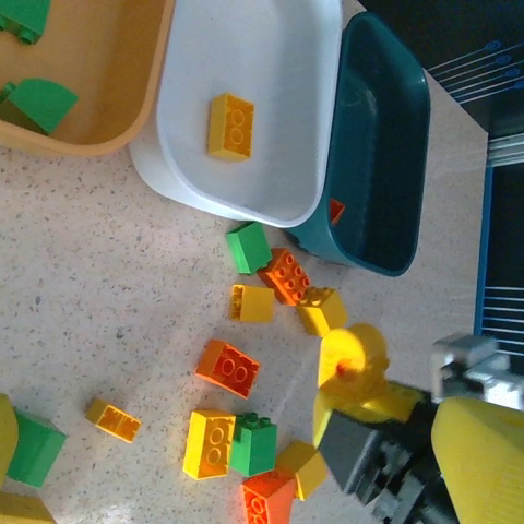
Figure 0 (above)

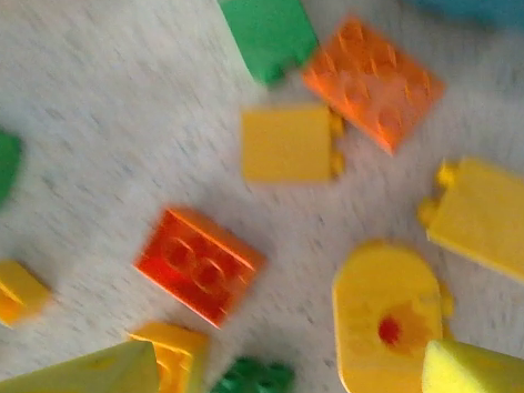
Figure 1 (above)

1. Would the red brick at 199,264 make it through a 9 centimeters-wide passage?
yes
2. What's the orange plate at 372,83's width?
It measures about 3.2 centimeters.
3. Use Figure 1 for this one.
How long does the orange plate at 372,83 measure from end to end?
That's around 4.8 centimeters.
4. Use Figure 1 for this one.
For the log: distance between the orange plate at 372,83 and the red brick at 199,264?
That's roughly 10.2 centimeters.
